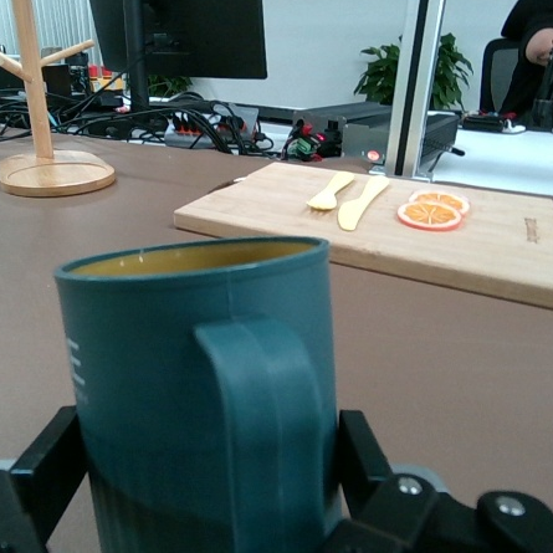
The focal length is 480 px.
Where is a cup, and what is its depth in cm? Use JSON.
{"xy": [201, 341], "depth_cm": 9.6}
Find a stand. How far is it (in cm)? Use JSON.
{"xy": [46, 173], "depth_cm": 60.8}
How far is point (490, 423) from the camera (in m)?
0.231
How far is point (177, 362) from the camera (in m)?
0.099
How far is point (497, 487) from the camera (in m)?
0.196
